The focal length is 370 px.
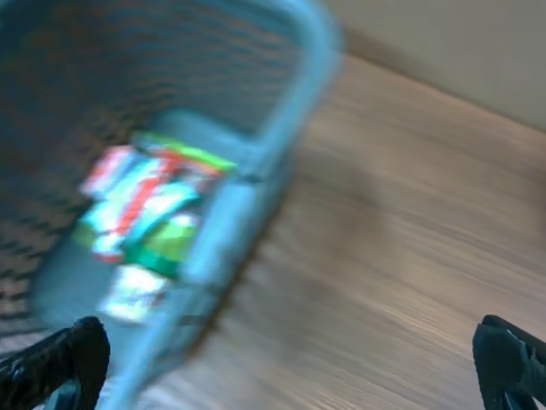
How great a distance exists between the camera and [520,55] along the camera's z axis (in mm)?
487

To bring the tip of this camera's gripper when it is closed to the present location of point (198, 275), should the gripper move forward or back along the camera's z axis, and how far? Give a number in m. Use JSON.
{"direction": "forward", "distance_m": 0.158}

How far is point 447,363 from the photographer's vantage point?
0.467 metres

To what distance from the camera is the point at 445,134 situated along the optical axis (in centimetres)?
58.1

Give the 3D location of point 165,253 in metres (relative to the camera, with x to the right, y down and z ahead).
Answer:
(-0.142, 0.064, 0.497)

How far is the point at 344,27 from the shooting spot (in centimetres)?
60.7

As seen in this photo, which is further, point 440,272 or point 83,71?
point 440,272

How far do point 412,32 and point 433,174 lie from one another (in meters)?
0.218

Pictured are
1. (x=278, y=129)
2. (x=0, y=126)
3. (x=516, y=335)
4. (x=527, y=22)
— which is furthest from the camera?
(x=527, y=22)

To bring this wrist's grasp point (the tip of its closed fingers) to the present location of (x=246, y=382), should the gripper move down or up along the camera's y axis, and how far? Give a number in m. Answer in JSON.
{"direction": "down", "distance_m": 0.195}

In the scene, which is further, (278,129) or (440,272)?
(440,272)

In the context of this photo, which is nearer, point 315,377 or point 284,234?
point 315,377

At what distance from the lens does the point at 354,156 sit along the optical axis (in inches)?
22.73

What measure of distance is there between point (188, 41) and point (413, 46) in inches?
13.95

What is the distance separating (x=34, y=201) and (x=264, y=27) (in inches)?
13.17

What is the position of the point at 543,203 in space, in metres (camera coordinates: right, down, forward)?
(0.409, -0.003, 0.532)

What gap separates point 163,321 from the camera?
24.3 cm

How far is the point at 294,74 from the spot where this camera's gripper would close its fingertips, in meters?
0.329

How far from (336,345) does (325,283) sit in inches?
3.27

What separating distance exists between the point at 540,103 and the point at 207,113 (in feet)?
1.654

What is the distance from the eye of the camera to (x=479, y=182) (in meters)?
0.549

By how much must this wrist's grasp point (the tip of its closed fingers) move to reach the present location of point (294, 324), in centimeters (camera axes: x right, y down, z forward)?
(2.4, 12.6, 40.2)

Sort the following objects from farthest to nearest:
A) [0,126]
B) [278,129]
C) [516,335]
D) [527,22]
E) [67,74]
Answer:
[527,22], [67,74], [0,126], [278,129], [516,335]

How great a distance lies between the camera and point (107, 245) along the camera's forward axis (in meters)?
0.468

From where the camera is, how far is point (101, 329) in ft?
0.315

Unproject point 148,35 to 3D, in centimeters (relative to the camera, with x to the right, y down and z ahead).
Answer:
(-14.5, -19.7, 43.7)

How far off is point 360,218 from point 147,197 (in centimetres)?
29.7
